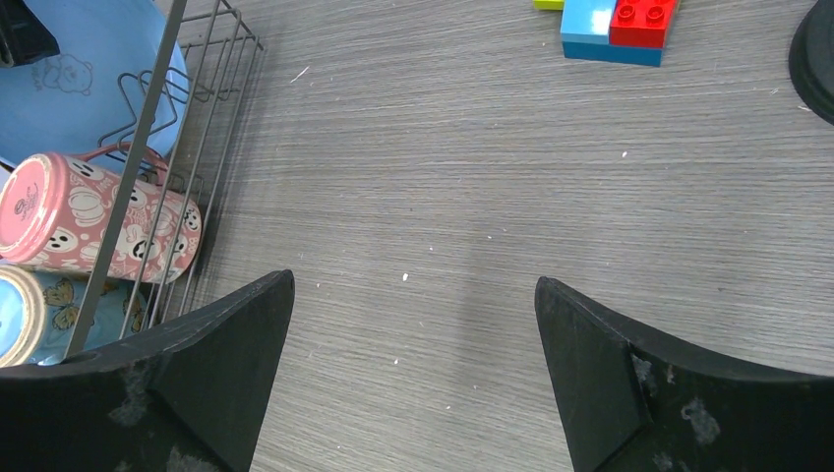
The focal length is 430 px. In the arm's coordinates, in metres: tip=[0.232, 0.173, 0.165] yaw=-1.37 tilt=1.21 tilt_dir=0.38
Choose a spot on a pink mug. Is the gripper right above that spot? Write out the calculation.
Pink mug: at (59, 189)
Spot straight below the gripper: (515, 321)
Error right in the image ≈ -0.282 m
Error up in the image ≈ 0.090 m
Image right, in the arm's axes = (cos(yaw), sin(yaw)) = (cos(-1.37), sin(-1.37)) = (0.199, -0.980)
Image up, in the arm's axes = (-sin(yaw), cos(yaw)) = (0.980, 0.199)
Move = error right × image right + error up × image up = -0.282 × (0.199, -0.980) + 0.090 × (0.980, 0.199) = (0.032, 0.294) m
Goal = tip + move = (0.232, 0.173) + (0.032, 0.294) = (0.264, 0.467) m
Distance to move = √(0.032² + 0.294²) = 0.296 m
Lined up (within 0.02 m)? 0.296 ≥ 0.02, so no
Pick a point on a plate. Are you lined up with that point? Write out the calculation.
Plate: at (65, 107)
Spot straight below the gripper: (515, 321)
Error right in the image ≈ -0.348 m
Error up in the image ≈ 0.185 m
Image right, in the arm's axes = (cos(yaw), sin(yaw)) = (cos(-1.37), sin(-1.37)) = (0.199, -0.980)
Image up, in the arm's axes = (-sin(yaw), cos(yaw)) = (0.980, 0.199)
Move = error right × image right + error up × image up = -0.348 × (0.199, -0.980) + 0.185 × (0.980, 0.199) = (0.112, 0.378) m
Goal = tip + move = (0.232, 0.173) + (0.112, 0.378) = (0.344, 0.551) m
Distance to move = √(0.112² + 0.378²) = 0.394 m
Lined up (within 0.02 m)? 0.394 ≥ 0.02, so no
